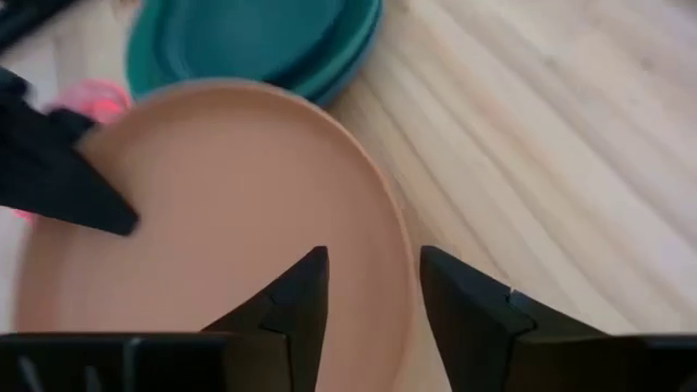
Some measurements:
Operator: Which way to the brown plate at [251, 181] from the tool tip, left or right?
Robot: left
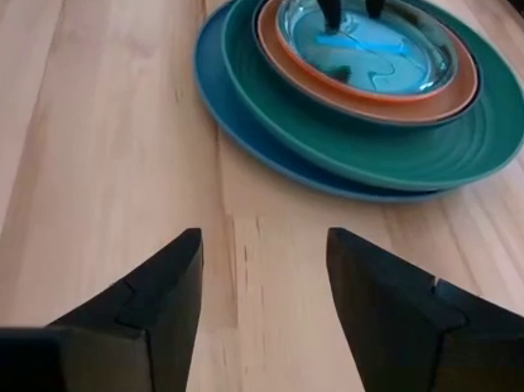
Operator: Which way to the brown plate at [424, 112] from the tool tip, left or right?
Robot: right
